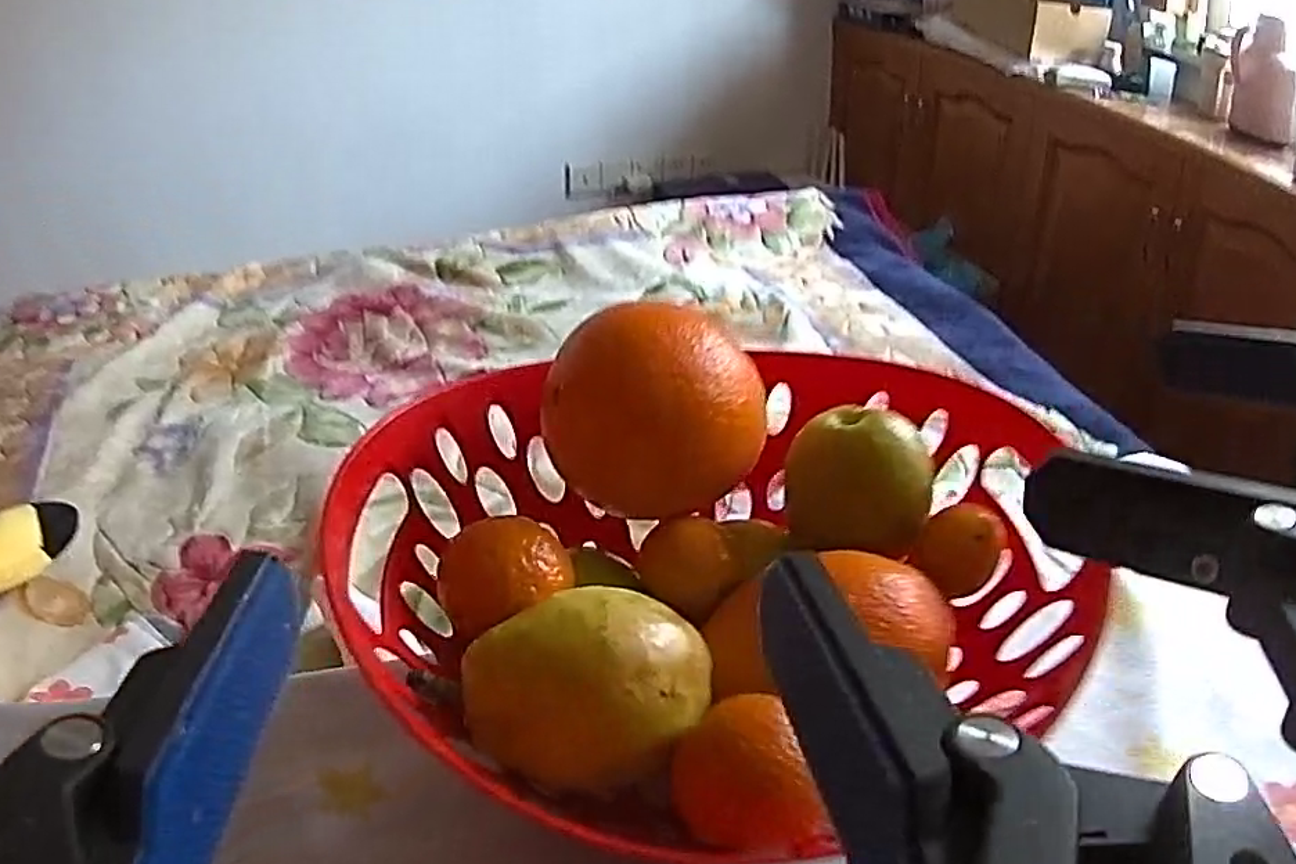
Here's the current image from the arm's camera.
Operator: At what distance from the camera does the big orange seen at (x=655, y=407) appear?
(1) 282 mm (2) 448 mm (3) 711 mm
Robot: 1
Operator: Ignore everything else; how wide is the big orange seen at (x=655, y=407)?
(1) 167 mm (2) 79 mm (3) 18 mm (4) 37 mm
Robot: 2
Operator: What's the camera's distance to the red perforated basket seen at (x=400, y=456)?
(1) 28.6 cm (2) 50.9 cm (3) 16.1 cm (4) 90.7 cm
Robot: 1
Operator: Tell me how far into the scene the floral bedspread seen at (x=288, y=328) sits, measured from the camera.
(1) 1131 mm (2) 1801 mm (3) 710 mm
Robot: 1
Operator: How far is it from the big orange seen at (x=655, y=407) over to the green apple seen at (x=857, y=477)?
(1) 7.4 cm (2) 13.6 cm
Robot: 1
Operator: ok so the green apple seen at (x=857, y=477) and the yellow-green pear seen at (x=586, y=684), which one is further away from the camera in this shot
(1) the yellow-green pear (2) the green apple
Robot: 2
